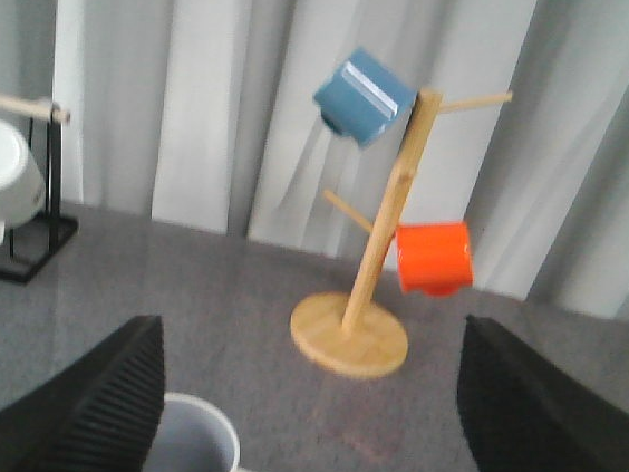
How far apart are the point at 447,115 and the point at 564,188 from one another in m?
0.181

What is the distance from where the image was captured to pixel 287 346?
58.0 centimetres

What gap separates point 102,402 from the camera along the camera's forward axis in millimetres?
85

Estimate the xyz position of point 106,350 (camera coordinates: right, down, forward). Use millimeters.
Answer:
(-36, 20, 95)

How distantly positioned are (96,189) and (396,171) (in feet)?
1.428

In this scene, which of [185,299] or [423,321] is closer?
[185,299]

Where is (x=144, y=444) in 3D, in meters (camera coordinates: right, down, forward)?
(-0.032, 0.039, 0.105)

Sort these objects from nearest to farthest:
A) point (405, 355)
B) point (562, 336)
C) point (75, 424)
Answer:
point (75, 424) < point (405, 355) < point (562, 336)

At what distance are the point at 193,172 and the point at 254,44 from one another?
0.603 feet

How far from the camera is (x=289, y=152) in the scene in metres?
0.693

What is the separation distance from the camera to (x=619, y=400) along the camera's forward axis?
2.076 ft

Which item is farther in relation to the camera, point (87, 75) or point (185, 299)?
point (87, 75)

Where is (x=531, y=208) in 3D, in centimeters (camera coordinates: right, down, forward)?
(27.4, -3.5, 69.7)

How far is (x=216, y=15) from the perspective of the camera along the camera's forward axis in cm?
61.3

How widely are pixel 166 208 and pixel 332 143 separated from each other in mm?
249

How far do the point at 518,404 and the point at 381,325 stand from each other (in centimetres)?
54.8

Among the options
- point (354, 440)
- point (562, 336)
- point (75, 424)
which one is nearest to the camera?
point (75, 424)

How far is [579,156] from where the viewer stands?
0.660 m

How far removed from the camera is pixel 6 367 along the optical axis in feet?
1.546

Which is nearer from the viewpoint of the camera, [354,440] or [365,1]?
[354,440]

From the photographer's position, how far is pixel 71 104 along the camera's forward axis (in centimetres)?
66.9

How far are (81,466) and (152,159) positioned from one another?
2.227ft

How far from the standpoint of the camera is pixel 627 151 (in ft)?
2.225
